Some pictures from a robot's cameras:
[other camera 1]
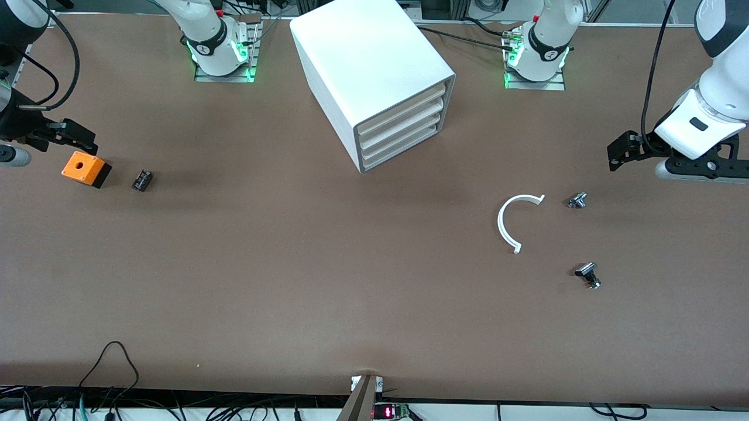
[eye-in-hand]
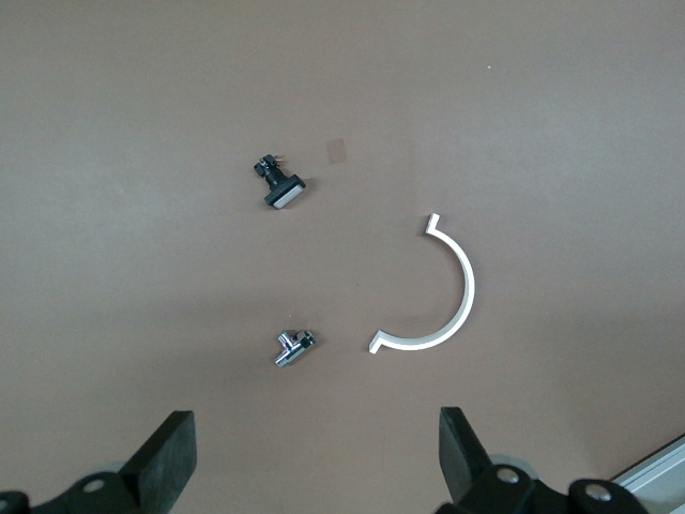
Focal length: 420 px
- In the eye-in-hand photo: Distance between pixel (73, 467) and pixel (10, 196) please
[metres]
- It's about 0.392 meters.
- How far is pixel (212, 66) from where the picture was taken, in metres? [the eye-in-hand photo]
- 0.526 meters.
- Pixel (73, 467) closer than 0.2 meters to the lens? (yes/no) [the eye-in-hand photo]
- no
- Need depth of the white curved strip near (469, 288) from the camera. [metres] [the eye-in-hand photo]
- It's 0.519 meters away.
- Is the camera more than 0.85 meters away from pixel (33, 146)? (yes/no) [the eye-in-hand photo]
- no
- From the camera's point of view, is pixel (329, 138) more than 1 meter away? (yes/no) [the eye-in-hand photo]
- no
